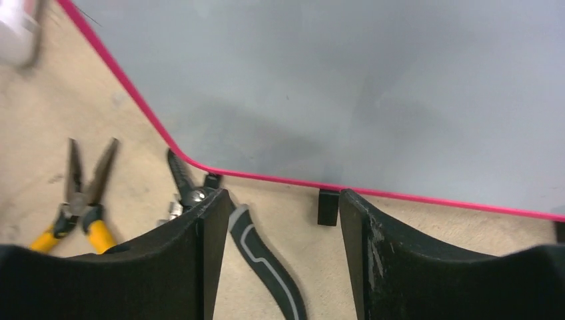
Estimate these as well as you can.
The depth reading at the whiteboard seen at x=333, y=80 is 0.114 meters.
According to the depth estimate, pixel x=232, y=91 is 0.130 meters from the camera.
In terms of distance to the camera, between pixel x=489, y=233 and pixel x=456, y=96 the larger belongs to pixel x=489, y=233.
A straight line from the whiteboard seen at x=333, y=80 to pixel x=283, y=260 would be 0.139 meters long.
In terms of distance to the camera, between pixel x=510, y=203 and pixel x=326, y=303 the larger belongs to pixel x=326, y=303.
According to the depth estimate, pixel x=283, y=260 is 0.207 meters from the camera.
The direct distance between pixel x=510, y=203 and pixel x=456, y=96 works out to 0.097 meters.
